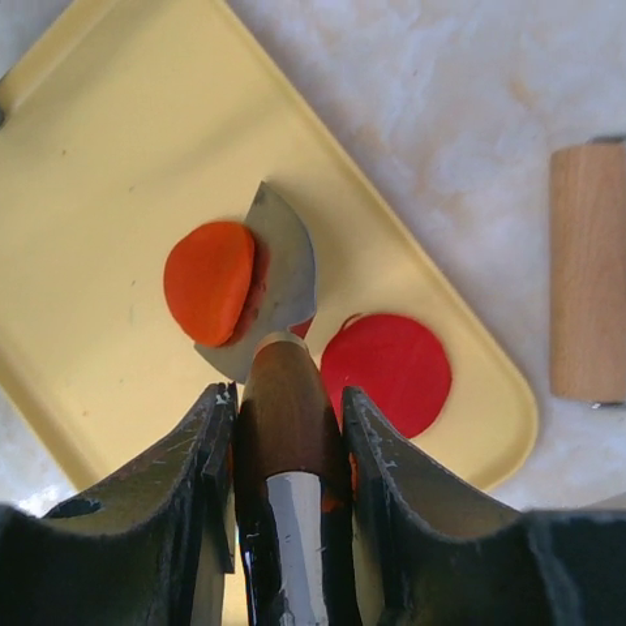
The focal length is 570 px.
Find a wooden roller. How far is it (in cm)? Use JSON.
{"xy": [588, 168], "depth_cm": 22.7}
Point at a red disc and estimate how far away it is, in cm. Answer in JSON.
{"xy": [385, 357], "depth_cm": 27.2}
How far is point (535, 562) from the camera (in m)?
0.04
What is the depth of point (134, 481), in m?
0.08
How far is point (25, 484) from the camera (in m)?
0.34
